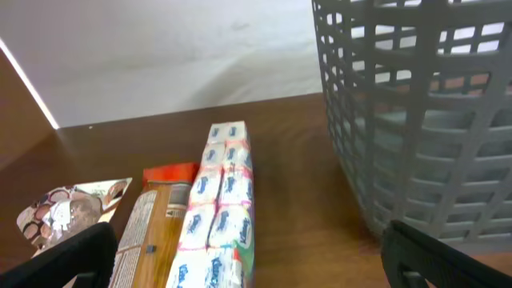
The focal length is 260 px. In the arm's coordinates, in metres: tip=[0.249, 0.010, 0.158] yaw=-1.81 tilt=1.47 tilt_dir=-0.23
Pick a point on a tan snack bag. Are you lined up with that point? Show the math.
Tan snack bag: pixel (68, 210)
Going straight down, the gripper lands: below the picture
Gap right in the picture ≈ -0.246 m
Gap up in the picture ≈ 0.157 m
Picture right, in the arm's axes = (cos(yaw), sin(yaw)) = (cos(-1.81), sin(-1.81)) = (-0.237, -0.972)
Picture up, in the arm's axes = (-sin(yaw), cos(yaw)) = (0.972, -0.237)
Move = gap right × picture right + gap up × picture up = -0.246 × (-0.237, -0.972) + 0.157 × (0.972, -0.237) = (0.211, 0.202) m
Target = tip + move = (0.249, 0.010) + (0.211, 0.202) = (0.460, 0.212) m
Length of the move = √(0.211² + 0.202²) = 0.292 m
Lined up (within 0.02 m)? 0.292 ≥ 0.02, so no
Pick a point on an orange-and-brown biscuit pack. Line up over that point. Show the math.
Orange-and-brown biscuit pack: pixel (148, 233)
Going straight down, the gripper lands: below the picture
Gap right in the picture ≈ -0.137 m
Gap up in the picture ≈ 0.123 m
Picture right, in the arm's axes = (cos(yaw), sin(yaw)) = (cos(-1.81), sin(-1.81)) = (-0.237, -0.972)
Picture up, in the arm's axes = (-sin(yaw), cos(yaw)) = (0.972, -0.237)
Move = gap right × picture right + gap up × picture up = -0.137 × (-0.237, -0.972) + 0.123 × (0.972, -0.237) = (0.152, 0.104) m
Target = tip + move = (0.249, 0.010) + (0.152, 0.104) = (0.401, 0.114) m
Length of the move = √(0.152² + 0.104²) = 0.184 m
Lined up already (within 0.02 m)? 0.184 ≥ 0.02, so no
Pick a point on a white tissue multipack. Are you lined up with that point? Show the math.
White tissue multipack: pixel (220, 216)
Going straight down, the gripper lands: below the picture
Gap right in the picture ≈ -0.049 m
Gap up in the picture ≈ 0.107 m
Picture right, in the arm's axes = (cos(yaw), sin(yaw)) = (cos(-1.81), sin(-1.81)) = (-0.237, -0.972)
Picture up, in the arm's axes = (-sin(yaw), cos(yaw)) = (0.972, -0.237)
Move = gap right × picture right + gap up × picture up = -0.049 × (-0.237, -0.972) + 0.107 × (0.972, -0.237) = (0.116, 0.022) m
Target = tip + move = (0.249, 0.010) + (0.116, 0.022) = (0.365, 0.032) m
Length of the move = √(0.116² + 0.022²) = 0.118 m
Lined up (within 0.02 m)? 0.118 ≥ 0.02, so no
